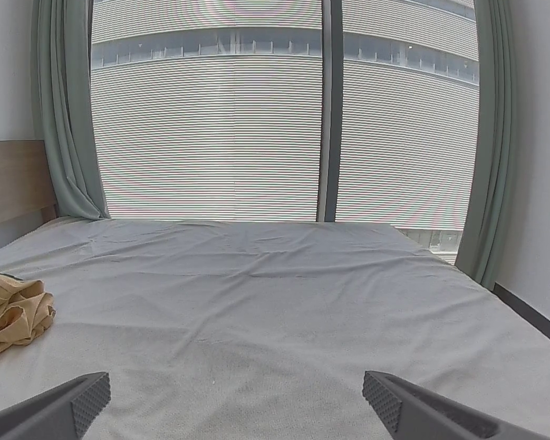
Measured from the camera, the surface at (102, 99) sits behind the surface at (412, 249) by 0.18 meters.
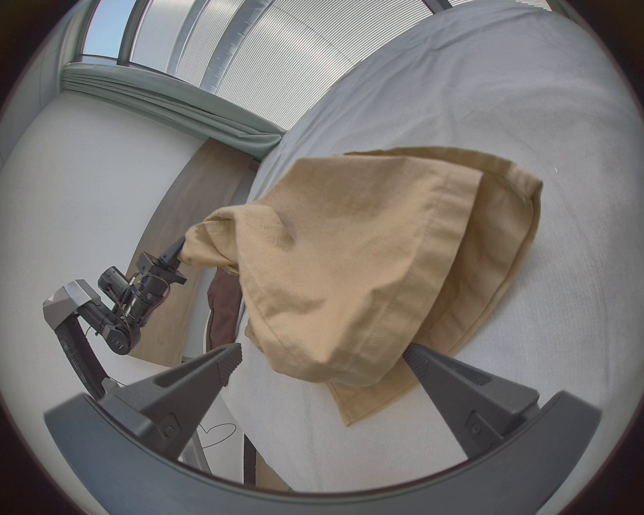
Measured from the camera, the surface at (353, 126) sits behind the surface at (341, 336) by 0.22 meters.
